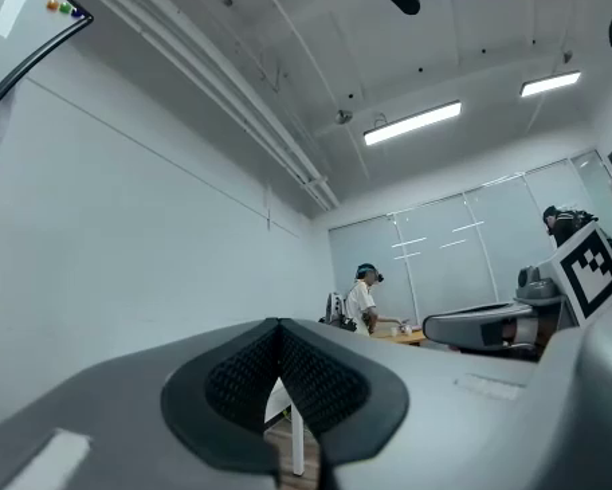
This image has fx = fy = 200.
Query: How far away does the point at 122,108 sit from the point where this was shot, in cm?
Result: Roughly 78.3cm.
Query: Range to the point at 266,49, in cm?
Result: Roughly 157.5cm.
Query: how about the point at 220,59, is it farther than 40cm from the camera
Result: Yes.
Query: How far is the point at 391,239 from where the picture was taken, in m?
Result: Roughly 2.769m.
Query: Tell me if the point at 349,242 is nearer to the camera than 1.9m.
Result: No.
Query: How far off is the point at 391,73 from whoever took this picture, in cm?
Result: Roughly 195.8cm.
